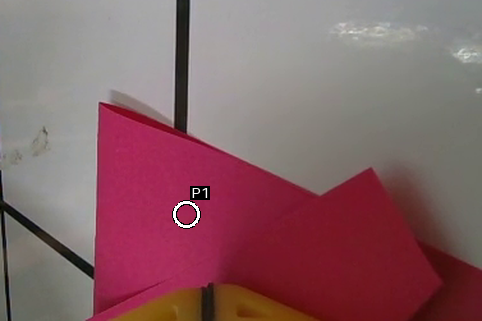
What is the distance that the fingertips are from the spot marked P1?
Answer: 1.9 cm.
